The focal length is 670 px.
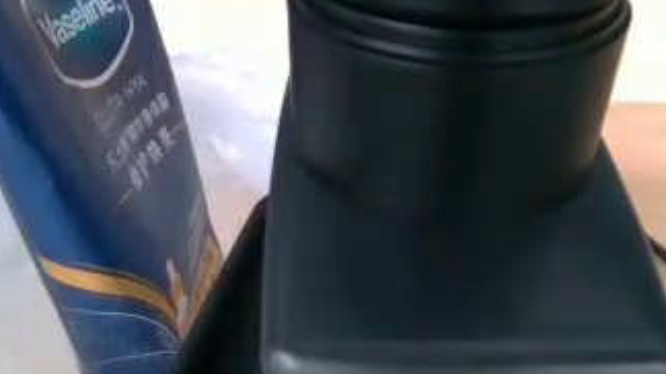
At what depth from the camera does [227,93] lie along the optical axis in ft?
0.887

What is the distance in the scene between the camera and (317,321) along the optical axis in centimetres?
6.2

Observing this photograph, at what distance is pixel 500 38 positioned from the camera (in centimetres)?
6.1

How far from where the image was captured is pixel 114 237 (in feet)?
0.548

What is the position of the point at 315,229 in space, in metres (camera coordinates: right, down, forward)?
(-0.002, 0.005, 0.072)

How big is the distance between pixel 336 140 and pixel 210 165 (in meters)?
0.209

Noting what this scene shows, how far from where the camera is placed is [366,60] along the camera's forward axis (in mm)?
65

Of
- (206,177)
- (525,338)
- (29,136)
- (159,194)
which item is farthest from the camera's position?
(206,177)

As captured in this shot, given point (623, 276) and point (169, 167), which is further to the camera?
point (169, 167)

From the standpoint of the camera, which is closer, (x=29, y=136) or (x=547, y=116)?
(x=547, y=116)

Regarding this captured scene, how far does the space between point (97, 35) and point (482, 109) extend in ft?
0.437

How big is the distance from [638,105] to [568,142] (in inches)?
17.56

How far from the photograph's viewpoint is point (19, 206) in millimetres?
158

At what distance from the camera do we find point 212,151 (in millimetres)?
273

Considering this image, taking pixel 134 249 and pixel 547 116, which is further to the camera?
pixel 134 249

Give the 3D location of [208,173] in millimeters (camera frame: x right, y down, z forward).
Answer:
(-50, -5, 277)

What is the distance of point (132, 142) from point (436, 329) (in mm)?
136

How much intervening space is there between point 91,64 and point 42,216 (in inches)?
1.54

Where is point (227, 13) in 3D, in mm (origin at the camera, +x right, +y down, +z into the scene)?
(-81, -133, 532)

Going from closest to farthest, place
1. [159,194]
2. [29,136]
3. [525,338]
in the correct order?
[525,338] → [29,136] → [159,194]

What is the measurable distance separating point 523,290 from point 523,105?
0.018m

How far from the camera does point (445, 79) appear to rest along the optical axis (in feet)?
0.206

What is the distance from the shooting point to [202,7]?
1.753 feet
